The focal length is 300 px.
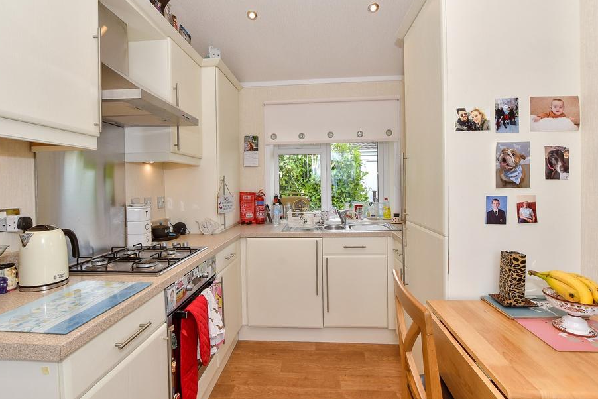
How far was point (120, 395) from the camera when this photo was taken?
1.01 m

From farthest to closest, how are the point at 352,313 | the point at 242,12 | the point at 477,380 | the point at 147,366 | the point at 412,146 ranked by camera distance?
1. the point at 352,313
2. the point at 242,12
3. the point at 412,146
4. the point at 147,366
5. the point at 477,380

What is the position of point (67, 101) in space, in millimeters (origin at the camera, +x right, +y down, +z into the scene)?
(-884, -376, 1136)

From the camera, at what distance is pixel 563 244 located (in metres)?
1.34

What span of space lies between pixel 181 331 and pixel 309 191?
207cm

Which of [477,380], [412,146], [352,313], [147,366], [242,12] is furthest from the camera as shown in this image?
[352,313]

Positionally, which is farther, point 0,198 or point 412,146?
point 412,146

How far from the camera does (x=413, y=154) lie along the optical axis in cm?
175

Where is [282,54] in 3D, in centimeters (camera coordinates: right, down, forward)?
(-14, -128, 259)

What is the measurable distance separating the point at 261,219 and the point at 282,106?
1.17m

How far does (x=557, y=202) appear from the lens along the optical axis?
1.34 metres

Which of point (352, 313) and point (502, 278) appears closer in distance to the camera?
point (502, 278)

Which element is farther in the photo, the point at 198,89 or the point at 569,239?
the point at 198,89

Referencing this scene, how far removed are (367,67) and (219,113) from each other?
145 centimetres

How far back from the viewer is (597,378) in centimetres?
80

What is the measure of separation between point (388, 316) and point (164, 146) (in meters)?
2.13

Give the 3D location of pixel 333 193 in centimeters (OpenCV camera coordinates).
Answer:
(38, -7, 324)

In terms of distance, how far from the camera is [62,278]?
3.93 feet

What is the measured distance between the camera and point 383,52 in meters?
2.56

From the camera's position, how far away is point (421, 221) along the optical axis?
166 cm

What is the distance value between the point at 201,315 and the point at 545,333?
1.40 metres

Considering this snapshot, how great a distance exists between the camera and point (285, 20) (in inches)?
85.4

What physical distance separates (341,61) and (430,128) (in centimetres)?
155
